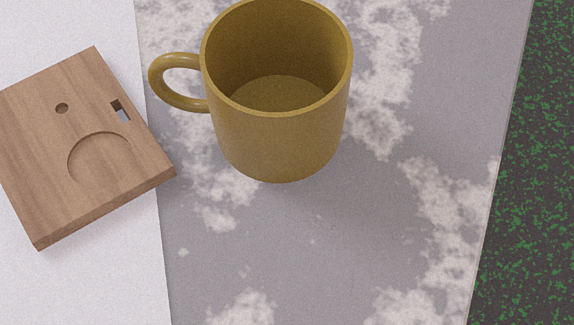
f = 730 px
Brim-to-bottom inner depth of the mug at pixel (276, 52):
7.9 cm
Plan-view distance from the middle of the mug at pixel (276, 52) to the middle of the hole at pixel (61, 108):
14.8 cm
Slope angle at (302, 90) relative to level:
0 degrees
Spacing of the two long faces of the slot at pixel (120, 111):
0.6 cm
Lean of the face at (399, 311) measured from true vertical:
90 degrees
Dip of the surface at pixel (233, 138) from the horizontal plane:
89 degrees
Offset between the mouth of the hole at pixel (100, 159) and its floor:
0.3 cm
